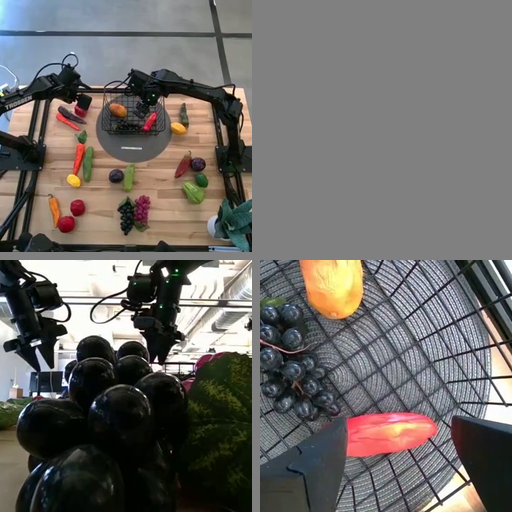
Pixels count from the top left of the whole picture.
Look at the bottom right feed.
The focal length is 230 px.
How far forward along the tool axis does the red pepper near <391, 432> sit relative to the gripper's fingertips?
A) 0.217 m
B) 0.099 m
B

